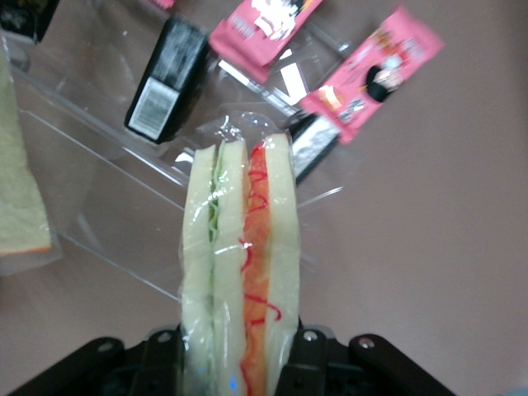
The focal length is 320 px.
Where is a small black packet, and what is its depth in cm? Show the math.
Position in the image: (175, 76)
Endpoints: (148, 140), (195, 27)
Apparent size = √((195 - 148)² + (140 - 27)²) = 122 px
Real size ≈ 7.3 cm
Distance from the camera = focal length · real size / apparent size = 320 · 7.3 / 122 = 19.1 cm
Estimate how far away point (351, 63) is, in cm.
26.4
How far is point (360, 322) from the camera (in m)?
0.399
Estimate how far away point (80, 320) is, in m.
0.385
